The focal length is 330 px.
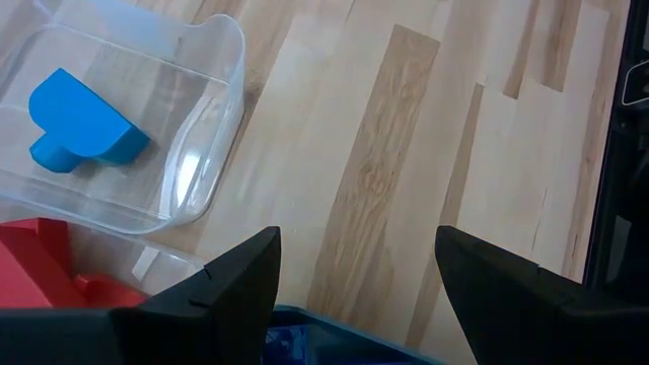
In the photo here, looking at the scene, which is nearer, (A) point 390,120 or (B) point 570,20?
(A) point 390,120

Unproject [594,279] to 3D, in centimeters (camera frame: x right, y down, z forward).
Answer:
(23.7, 8.4, 28.9)

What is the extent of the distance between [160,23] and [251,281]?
0.277 metres

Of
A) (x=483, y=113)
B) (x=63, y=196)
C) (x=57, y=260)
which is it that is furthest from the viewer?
(x=483, y=113)

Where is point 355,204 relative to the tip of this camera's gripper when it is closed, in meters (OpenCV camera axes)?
(0.013, -0.003, 0.161)

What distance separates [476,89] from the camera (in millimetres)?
303

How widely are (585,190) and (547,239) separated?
0.064 metres

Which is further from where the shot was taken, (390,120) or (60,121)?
(390,120)

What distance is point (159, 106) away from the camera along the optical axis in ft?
0.854

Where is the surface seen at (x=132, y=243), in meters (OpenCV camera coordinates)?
(-0.145, 0.043, 0.242)

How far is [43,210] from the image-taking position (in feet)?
0.780

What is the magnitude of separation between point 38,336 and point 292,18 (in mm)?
301

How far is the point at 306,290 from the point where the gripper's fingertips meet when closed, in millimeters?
160

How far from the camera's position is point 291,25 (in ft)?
0.943

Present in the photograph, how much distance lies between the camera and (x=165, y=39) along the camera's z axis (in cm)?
27.0

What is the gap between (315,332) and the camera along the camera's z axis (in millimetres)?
229

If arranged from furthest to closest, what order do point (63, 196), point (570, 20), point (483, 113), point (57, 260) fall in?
point (570, 20), point (483, 113), point (63, 196), point (57, 260)

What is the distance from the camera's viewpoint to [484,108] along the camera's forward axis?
30.1cm

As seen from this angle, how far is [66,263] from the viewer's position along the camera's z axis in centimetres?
22.4

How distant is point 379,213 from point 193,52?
205 millimetres

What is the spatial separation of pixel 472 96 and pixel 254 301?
29.0 cm

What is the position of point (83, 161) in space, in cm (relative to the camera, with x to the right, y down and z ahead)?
(-17.1, -1.6, 22.7)

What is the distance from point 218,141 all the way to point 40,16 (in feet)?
0.562

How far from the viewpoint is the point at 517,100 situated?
12.12 inches

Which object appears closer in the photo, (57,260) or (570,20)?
(57,260)

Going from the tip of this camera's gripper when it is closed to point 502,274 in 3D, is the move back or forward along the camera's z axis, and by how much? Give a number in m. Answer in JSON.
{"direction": "back", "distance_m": 0.038}

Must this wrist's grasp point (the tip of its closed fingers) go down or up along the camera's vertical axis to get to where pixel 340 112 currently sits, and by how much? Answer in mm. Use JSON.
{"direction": "up", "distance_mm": 82}
